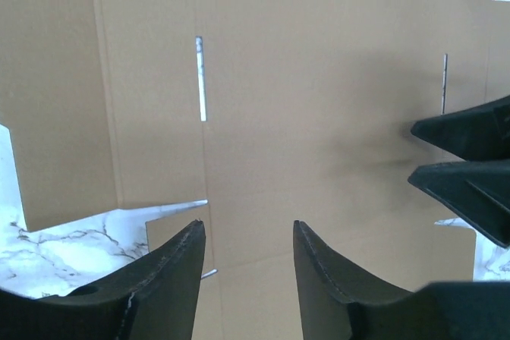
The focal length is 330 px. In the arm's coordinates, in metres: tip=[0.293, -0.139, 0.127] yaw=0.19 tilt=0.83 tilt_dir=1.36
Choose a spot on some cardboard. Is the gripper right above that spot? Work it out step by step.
Cardboard: at (302, 152)
Going straight down, the gripper lands at: (193, 193)
Gap right in the image ≈ 0.094 m
Gap up in the image ≈ 0.031 m
Image right, in the arm's axes = (cos(yaw), sin(yaw)) = (cos(0.19), sin(0.19)) = (0.982, 0.189)
Image up, in the arm's axes = (-sin(yaw), cos(yaw)) = (-0.189, 0.982)
Move = gap right × image right + gap up × image up = 0.094 × (0.982, 0.189) + 0.031 × (-0.189, 0.982) = (0.086, 0.048) m
Goal = tip + move = (0.293, -0.139) + (0.086, 0.048) = (0.379, -0.091) m
Distance to move = √(0.086² + 0.048²) = 0.098 m
Lined up (within 0.02 m)? 0.098 ≥ 0.02, so no
